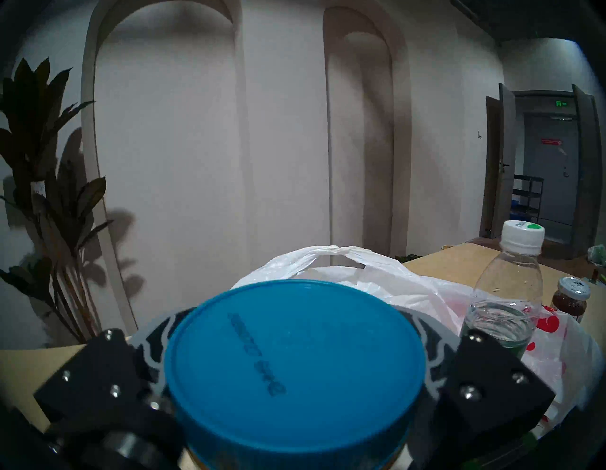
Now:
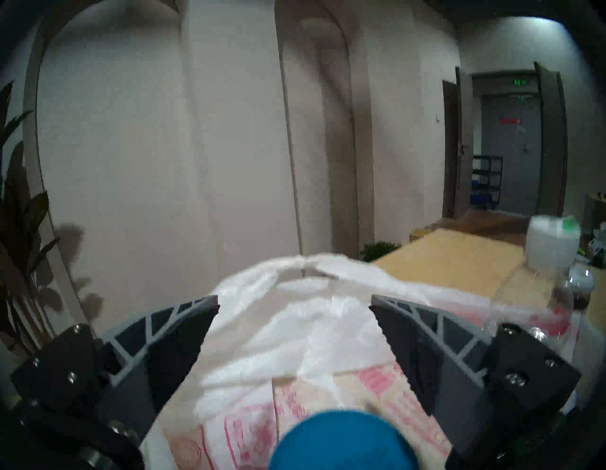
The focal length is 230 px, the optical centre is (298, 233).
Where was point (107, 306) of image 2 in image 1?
[147, 288]
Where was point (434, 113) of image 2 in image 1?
[476, 129]
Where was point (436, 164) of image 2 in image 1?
[475, 180]
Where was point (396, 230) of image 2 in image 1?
[429, 244]
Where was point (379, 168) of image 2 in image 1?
[415, 180]
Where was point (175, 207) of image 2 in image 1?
[219, 202]
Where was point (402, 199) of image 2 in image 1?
[437, 213]
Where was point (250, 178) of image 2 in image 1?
[289, 182]
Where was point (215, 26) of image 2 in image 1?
[266, 37]
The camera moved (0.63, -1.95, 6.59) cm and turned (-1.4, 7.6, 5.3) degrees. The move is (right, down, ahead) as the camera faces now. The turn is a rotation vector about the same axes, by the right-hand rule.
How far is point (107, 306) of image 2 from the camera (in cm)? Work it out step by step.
Match in image 1: (147, 288)
Lens distortion: too large to triangulate
Depth by eye ~ 110.4 cm
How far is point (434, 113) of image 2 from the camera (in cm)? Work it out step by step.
Match in image 1: (476, 129)
Lens distortion: too large to triangulate
Depth by eye ~ 264.8 cm
